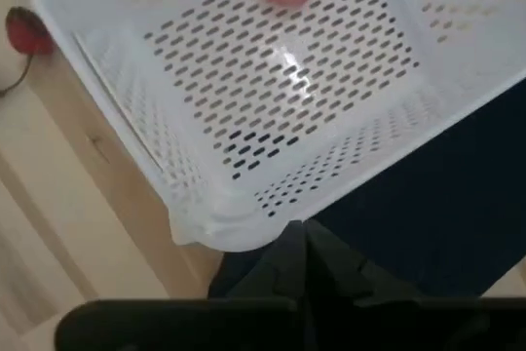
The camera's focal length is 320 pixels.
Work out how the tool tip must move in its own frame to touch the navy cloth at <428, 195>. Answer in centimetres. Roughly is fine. Measured from the fingertips in the end effector's frame, the navy cloth at <428, 195> lies 10 centimeters to the right, 3 centimeters down and 10 centimeters forward.
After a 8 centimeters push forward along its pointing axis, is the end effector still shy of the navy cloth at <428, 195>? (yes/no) Yes
